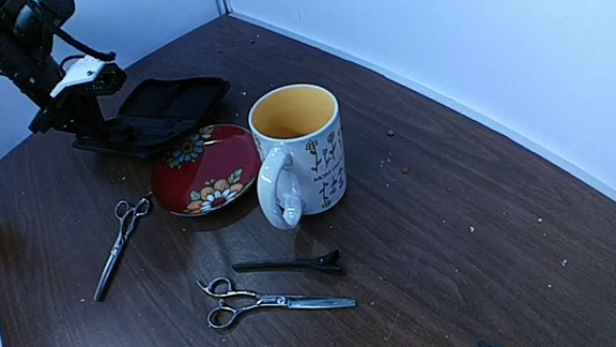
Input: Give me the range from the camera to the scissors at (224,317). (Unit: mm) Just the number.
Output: 334
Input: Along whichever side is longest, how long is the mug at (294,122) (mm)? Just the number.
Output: 138
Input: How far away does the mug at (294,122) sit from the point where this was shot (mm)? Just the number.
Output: 386
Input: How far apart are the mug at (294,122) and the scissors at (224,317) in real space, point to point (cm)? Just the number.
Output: 21.6
